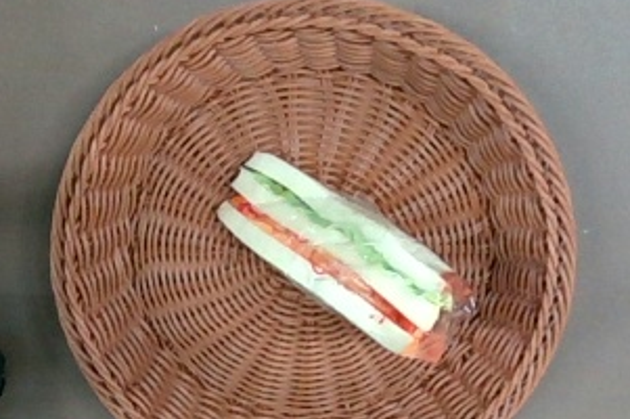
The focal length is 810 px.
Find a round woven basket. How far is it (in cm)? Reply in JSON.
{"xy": [145, 344], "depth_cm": 51.3}
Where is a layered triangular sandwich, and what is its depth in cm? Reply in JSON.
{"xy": [344, 252], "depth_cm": 41.4}
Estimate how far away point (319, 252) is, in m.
0.421
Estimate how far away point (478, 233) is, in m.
0.487
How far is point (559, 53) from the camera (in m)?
0.458
